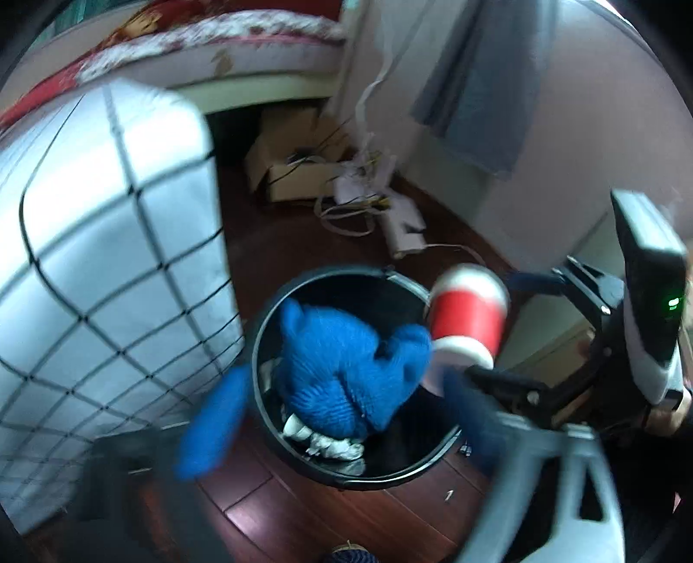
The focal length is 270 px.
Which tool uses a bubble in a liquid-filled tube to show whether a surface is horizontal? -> A spirit level
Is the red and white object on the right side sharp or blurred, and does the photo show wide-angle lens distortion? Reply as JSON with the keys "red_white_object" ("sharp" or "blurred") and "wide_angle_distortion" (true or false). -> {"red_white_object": "blurred", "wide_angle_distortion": true}
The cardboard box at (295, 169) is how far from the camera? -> Approximately 66.0 centimeters.
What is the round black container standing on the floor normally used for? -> It is normally used for holding rubbish.
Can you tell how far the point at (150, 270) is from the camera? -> 9.2 centimeters or so.
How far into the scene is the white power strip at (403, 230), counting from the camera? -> I'd say 67.1 centimeters.
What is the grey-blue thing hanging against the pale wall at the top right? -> It is a piece of hanging fabric that looks like a curtain or towel.
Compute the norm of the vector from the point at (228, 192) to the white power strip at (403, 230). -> approx 52.7 centimeters
